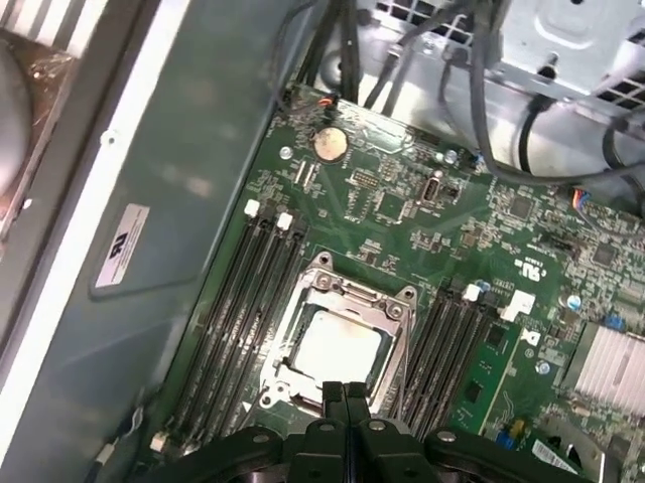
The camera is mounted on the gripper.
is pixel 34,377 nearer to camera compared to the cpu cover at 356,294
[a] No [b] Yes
b
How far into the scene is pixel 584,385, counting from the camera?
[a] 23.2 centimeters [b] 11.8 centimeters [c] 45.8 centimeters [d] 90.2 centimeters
a
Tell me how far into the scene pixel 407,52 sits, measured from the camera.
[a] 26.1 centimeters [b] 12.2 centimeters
a
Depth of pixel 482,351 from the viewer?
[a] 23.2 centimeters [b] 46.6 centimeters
a
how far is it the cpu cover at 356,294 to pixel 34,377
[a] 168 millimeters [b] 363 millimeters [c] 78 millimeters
a
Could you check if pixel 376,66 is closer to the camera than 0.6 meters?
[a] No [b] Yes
b
